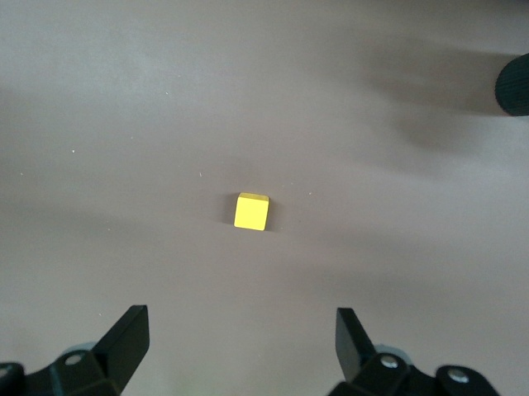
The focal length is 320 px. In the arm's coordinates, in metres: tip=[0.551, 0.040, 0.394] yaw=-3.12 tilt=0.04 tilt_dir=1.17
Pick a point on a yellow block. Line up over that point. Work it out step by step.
Yellow block: pixel (252, 205)
Going straight down, the gripper lands at: (261, 203)
Offset right in the image ≈ -0.014 m
Offset up in the image ≈ -0.004 m
Image right, in the arm's axes = (cos(yaw), sin(yaw)) = (cos(-3.12), sin(-3.12)) = (-1.000, -0.022)
Image up, in the arm's axes = (-sin(yaw), cos(yaw)) = (0.022, -1.000)
Move = offset right · image right + offset up · image up = -0.014 · (-1.000, -0.022) + (-0.004) · (0.022, -1.000) = (0.014, 0.004) m
New position = tip + move = (0.551, 0.040) + (0.014, 0.004) = (0.565, 0.044) m
Length of the move = √(0.014² + 0.004²) = 0.015 m
Lined up before the move (within 0.02 m)? 0.015 < 0.02, so yes
